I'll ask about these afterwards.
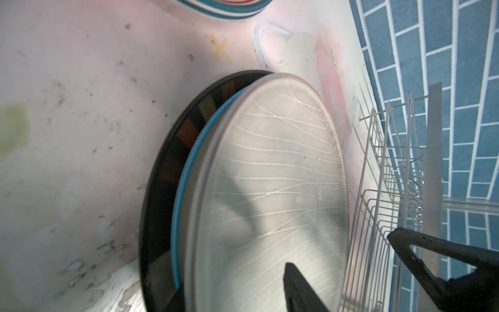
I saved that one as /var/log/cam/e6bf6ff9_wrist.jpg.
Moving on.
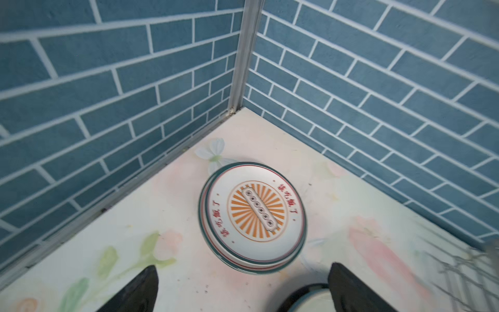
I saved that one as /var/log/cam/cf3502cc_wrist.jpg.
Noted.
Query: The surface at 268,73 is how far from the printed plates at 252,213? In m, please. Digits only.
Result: 0.370
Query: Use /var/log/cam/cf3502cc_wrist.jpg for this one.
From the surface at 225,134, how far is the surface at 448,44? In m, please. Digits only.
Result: 0.435
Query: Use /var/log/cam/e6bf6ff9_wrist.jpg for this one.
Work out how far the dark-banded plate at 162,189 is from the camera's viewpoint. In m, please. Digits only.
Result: 0.088
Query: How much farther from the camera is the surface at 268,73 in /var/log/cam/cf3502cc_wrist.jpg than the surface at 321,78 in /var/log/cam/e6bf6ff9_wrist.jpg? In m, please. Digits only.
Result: 0.228
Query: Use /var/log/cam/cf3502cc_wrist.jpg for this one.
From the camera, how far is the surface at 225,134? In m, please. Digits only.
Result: 0.453
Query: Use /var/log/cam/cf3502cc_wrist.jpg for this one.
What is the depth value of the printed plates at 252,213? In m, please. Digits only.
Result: 0.305
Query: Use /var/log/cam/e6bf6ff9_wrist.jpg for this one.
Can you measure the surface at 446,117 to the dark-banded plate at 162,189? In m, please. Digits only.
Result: 0.655
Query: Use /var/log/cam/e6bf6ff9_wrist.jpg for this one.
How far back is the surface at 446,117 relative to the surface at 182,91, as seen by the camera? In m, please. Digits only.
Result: 0.312
